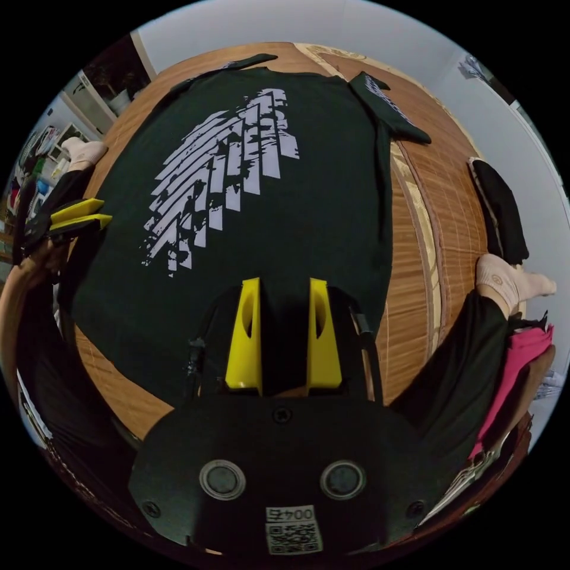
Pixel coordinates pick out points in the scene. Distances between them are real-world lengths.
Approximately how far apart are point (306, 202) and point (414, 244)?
0.333 feet

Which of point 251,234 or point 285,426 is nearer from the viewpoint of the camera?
point 285,426

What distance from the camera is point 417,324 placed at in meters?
0.117

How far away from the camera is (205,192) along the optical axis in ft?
0.399

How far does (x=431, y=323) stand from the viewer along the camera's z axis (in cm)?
11.7

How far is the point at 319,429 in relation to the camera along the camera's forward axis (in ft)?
0.131

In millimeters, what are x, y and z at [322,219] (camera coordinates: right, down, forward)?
(26, -52, 116)

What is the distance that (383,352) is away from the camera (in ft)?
0.384

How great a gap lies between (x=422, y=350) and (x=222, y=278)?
0.185 m

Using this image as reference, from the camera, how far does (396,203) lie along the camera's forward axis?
0.120 meters

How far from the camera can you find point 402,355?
0.384 ft

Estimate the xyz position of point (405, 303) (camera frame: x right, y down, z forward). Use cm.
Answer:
(9.8, 1.2, 11.8)

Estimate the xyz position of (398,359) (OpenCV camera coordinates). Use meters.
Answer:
(0.096, 0.061, 0.117)

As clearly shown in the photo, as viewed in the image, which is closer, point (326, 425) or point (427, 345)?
point (326, 425)

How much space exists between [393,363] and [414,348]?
25 mm

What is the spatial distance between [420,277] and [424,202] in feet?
0.267

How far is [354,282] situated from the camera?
115mm

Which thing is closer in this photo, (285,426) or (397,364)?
(285,426)

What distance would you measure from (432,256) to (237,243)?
17.4 cm

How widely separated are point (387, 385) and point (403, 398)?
31mm

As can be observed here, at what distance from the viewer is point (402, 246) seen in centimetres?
11.9
